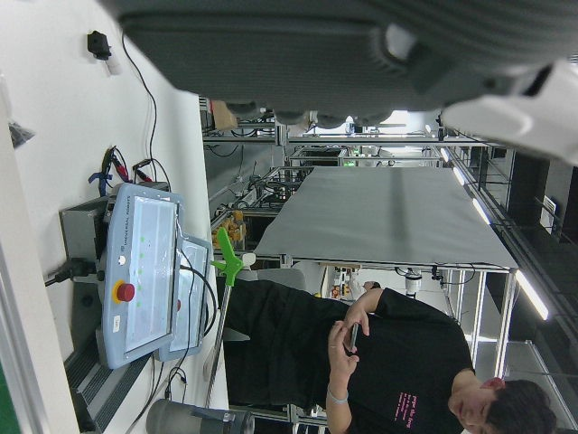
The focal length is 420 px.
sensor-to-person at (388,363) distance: 1.31 metres
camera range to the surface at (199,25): 0.08 metres
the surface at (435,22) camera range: 0.07 metres
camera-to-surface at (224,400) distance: 1.38 metres
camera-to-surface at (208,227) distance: 1.21 metres
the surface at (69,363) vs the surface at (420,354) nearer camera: The surface at (69,363)
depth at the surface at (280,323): 1.45 metres
